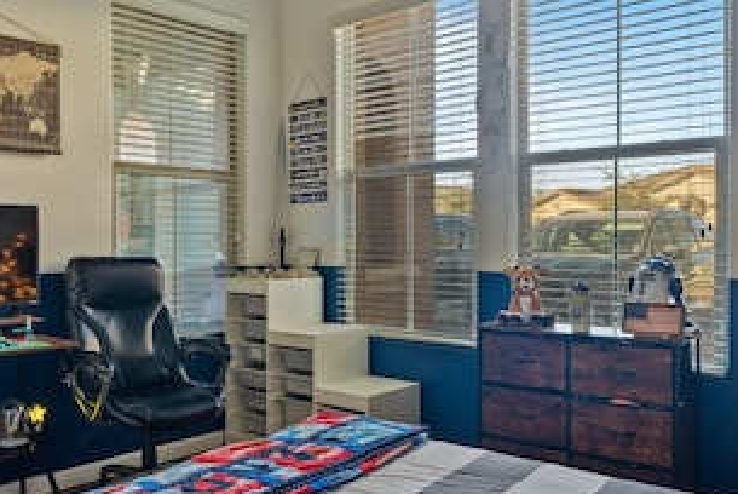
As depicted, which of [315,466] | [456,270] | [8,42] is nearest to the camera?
[315,466]

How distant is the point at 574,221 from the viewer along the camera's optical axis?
3.64m

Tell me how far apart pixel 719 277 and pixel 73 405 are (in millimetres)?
3008

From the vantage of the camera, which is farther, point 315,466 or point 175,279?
point 175,279

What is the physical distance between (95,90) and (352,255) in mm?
1720

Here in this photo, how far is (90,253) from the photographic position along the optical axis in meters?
3.70

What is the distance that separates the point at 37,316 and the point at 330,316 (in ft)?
5.60

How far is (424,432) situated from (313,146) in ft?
8.52

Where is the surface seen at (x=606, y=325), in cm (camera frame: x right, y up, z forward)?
(107, -36, 356)

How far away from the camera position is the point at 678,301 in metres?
3.09

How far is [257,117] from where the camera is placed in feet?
15.0

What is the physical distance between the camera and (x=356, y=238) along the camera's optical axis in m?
4.42

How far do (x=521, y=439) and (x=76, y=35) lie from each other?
287 cm

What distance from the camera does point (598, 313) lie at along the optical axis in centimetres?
358

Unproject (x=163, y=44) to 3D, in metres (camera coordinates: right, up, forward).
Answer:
(-1.17, 1.14, 4.10)

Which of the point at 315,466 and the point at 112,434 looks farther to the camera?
the point at 112,434

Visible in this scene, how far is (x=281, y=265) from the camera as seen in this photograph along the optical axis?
4.66 meters

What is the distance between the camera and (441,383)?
4.02 metres

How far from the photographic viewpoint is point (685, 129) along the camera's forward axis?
3358mm

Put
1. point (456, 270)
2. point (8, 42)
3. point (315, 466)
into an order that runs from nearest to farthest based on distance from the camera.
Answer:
point (315, 466)
point (8, 42)
point (456, 270)

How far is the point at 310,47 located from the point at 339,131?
0.59 metres

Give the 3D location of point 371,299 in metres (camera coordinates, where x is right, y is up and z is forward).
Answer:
(0.00, -0.30, 4.34)

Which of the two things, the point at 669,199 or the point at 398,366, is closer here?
the point at 669,199
